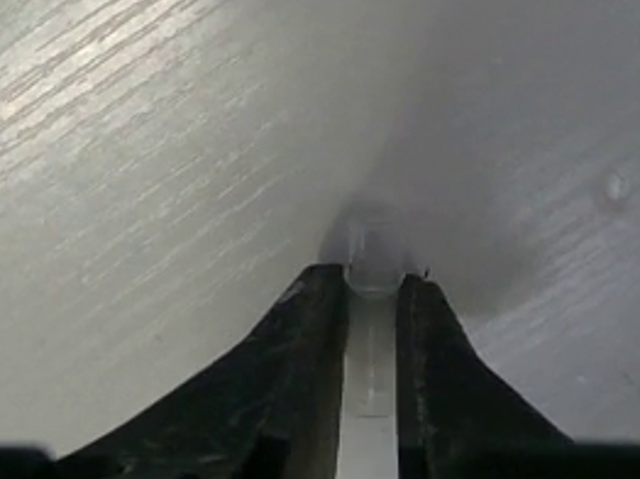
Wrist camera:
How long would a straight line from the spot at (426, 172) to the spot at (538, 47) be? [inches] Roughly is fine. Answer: Approx. 1 inch.
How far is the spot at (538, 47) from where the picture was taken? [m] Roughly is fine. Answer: Approx. 0.13 metres.
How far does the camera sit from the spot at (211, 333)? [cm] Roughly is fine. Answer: Approx. 16 centimetres.
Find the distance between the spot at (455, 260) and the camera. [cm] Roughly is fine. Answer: Approx. 15 centimetres.
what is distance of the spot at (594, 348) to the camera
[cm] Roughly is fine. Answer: Approx. 15 centimetres.
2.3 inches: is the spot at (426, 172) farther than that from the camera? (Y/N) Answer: Y.
